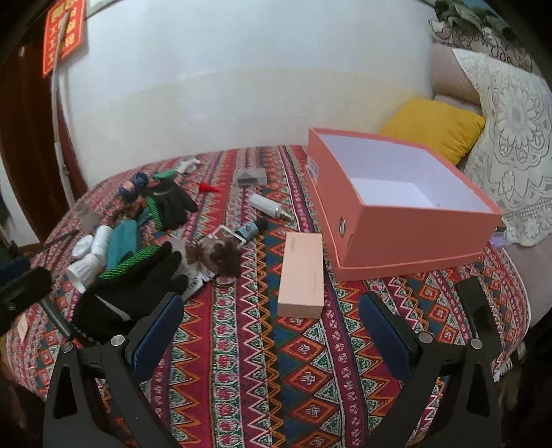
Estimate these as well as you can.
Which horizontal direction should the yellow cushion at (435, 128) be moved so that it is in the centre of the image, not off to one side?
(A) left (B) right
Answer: (A)
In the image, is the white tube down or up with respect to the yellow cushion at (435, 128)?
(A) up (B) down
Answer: (B)
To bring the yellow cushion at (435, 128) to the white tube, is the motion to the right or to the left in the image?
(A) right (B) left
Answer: (B)
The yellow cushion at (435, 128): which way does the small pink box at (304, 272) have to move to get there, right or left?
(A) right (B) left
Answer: (A)
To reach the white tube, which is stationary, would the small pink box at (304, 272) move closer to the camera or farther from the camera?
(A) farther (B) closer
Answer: (A)
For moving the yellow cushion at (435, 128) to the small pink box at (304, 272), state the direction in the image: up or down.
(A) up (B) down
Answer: (B)
